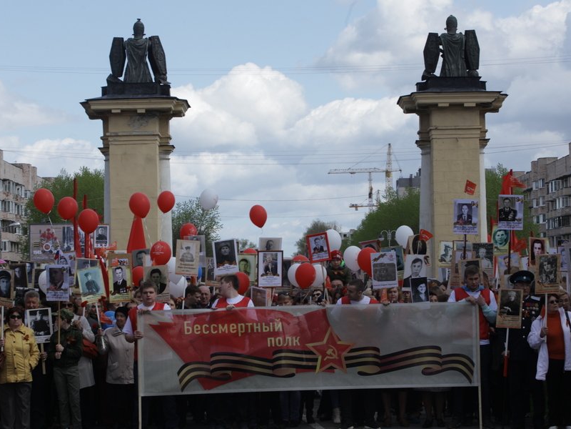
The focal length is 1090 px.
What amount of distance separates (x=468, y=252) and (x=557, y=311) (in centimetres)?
676

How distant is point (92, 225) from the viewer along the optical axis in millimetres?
20566

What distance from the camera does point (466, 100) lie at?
101 feet

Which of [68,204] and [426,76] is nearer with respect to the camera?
[68,204]

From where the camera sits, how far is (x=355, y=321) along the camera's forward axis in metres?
13.8

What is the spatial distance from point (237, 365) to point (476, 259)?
4.02 meters

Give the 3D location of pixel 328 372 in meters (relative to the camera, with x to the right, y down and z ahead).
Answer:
(0.54, 1.98, 13.69)

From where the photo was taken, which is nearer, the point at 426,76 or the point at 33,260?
the point at 33,260

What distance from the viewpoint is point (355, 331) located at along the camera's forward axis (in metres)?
13.7

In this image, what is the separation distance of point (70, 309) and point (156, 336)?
1739 mm

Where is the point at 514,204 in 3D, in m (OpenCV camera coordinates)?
(3.48, -0.16, 16.48)

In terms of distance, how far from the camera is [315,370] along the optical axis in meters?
13.7

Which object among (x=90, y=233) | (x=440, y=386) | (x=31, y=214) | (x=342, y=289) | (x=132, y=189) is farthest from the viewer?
(x=31, y=214)

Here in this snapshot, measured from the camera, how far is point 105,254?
77.8 feet

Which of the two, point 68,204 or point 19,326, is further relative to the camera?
point 68,204

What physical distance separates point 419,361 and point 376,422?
63.9 inches

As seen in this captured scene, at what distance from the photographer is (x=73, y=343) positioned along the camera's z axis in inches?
560

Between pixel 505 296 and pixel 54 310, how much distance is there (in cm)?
627

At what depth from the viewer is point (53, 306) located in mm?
15439

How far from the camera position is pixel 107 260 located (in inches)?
735

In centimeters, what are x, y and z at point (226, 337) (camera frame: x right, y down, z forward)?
(-74, 154, 1369)

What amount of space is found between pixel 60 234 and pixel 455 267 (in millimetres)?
9306

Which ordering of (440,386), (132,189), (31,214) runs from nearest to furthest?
(440,386) → (132,189) → (31,214)
